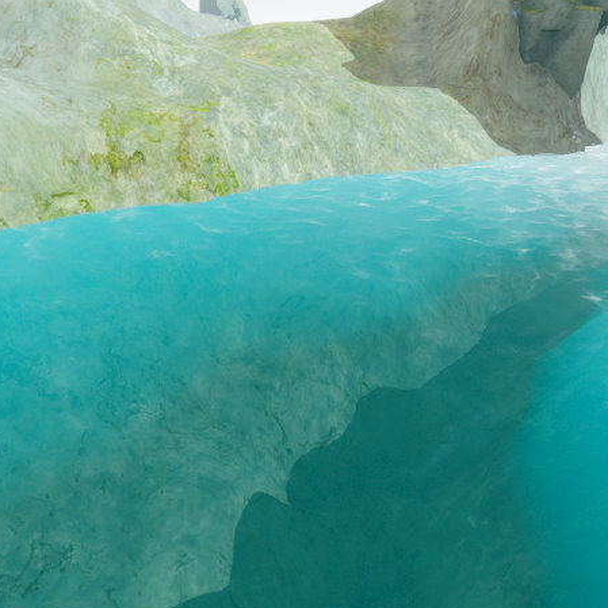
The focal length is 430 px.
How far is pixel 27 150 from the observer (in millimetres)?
15515

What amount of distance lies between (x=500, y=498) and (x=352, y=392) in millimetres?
6789

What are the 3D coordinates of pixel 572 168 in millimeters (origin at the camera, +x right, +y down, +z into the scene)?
(17959, -9013, 27670)

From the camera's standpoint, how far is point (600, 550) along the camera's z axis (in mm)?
8002

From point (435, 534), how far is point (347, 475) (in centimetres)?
401

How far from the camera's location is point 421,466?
15612 millimetres

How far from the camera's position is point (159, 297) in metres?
15.2

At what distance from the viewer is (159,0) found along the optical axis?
198 ft

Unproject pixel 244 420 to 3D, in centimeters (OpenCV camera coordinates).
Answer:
(-190, 386, 1443)

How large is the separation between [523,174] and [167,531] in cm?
2687

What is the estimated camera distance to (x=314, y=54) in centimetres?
3137

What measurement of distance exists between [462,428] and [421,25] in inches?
1330

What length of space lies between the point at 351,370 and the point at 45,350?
32.6 feet

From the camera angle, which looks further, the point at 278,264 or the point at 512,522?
the point at 278,264

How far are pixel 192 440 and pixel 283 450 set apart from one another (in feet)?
10.2

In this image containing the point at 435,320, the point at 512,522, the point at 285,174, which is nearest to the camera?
the point at 512,522

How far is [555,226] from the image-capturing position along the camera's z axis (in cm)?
2527

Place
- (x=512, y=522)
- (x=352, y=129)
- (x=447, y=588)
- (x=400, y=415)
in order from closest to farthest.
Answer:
(x=512, y=522)
(x=447, y=588)
(x=400, y=415)
(x=352, y=129)

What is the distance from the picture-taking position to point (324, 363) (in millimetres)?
16210

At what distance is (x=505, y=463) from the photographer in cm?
1144

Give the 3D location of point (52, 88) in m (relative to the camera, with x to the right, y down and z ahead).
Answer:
(-9.49, -8.18, 17.60)

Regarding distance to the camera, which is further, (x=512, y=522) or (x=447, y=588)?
(x=447, y=588)

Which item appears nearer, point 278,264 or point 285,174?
point 278,264
